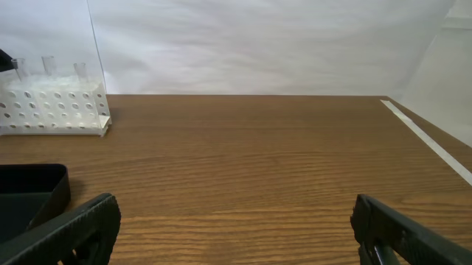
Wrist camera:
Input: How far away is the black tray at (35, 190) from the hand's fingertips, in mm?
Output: 337 millimetres
